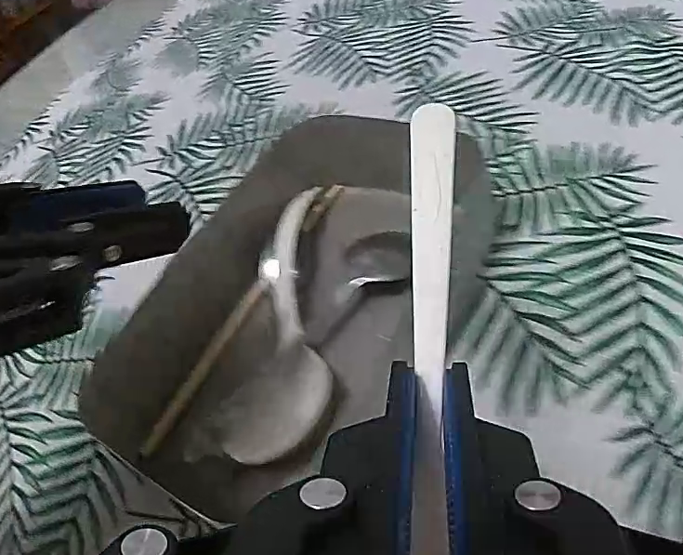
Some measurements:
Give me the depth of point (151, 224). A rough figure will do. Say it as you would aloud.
nineteen centimetres
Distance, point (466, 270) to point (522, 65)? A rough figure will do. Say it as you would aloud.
twenty-one centimetres
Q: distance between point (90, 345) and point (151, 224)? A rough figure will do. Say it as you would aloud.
eighteen centimetres
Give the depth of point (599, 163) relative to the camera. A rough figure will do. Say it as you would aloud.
thirty-one centimetres
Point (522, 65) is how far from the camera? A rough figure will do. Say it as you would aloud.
thirty-nine centimetres
